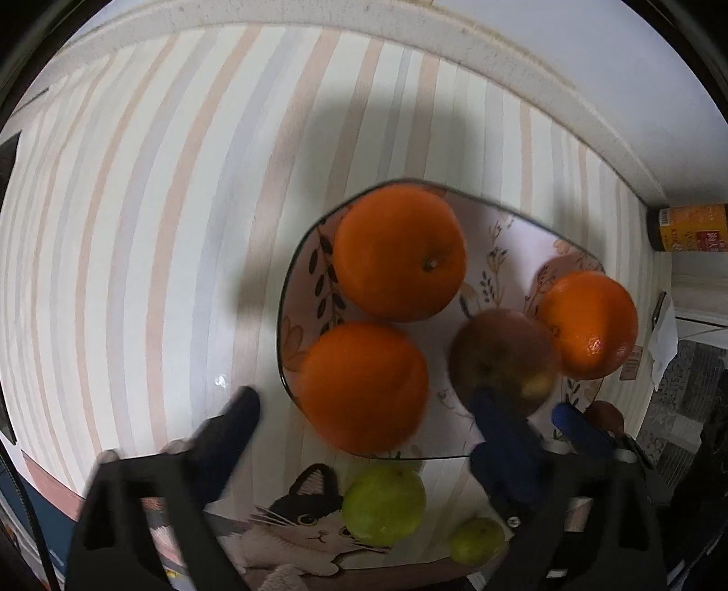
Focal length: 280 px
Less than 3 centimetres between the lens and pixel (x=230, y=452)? no
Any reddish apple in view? yes
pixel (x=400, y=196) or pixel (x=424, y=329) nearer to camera pixel (x=400, y=196)
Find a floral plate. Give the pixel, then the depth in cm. (x=509, y=240), 16.1 centimetres
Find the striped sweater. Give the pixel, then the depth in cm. I can't answer that: there isn't a striped sweater in the photo.
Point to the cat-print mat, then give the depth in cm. (x=313, y=533), 16.6 centimetres
